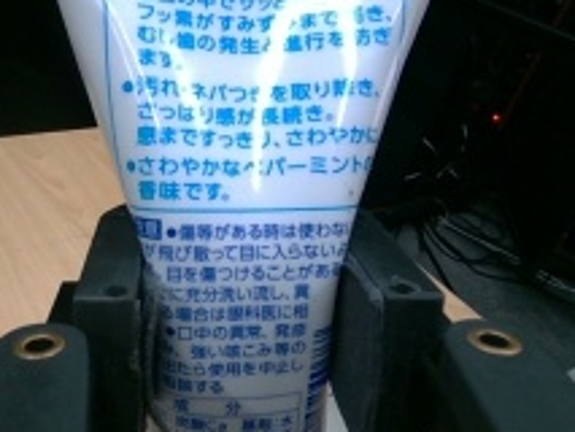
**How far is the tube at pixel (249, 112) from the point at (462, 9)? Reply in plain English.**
Roughly 117.4 cm.

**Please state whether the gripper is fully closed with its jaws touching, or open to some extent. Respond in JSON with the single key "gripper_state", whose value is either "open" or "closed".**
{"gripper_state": "open"}

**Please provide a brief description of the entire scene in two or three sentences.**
A white tube printed with blue Japanese text stands upright between the two dark jaws of a gripper. A light wood-coloured surface is visible to the left. The background is mostly dark, with black cables and a small red light on the right.

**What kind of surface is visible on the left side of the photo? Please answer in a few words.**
A light wood-coloured surface.

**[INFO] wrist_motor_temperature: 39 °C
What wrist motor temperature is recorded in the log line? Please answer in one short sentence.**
The recorded wrist motor temperature is 39 °C.

